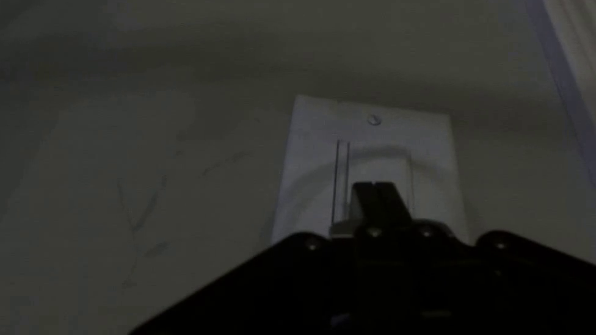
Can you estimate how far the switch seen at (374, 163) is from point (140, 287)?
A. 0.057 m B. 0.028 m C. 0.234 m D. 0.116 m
D
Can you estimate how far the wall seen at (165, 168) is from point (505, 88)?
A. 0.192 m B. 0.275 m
A
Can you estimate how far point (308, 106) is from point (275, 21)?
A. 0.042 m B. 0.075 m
B
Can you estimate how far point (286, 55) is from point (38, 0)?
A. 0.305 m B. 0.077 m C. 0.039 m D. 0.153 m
D
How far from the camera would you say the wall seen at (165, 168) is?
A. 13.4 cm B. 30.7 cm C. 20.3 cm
C
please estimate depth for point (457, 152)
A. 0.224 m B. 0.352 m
A
